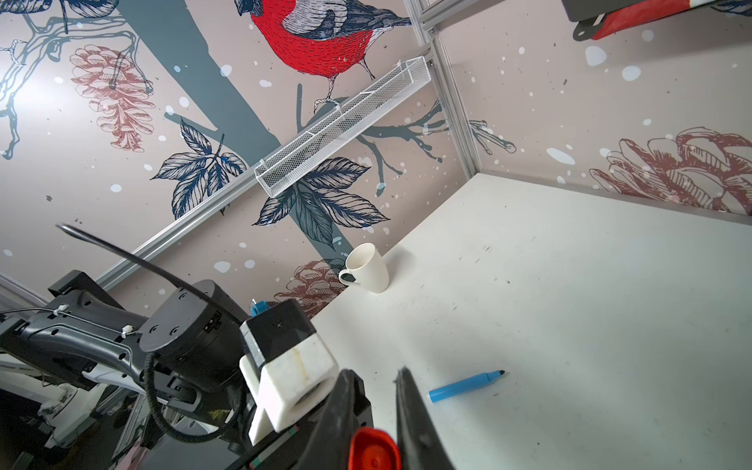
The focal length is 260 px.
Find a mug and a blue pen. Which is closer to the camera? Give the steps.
Mug: at (366, 268), depth ≈ 60.2 cm
Blue pen: at (466, 384), depth ≈ 40.4 cm
Comparison: 40.4 < 60.2
Answer: blue pen
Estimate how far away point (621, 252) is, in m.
0.438
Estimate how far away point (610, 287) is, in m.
0.410
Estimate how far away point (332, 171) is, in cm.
70.0
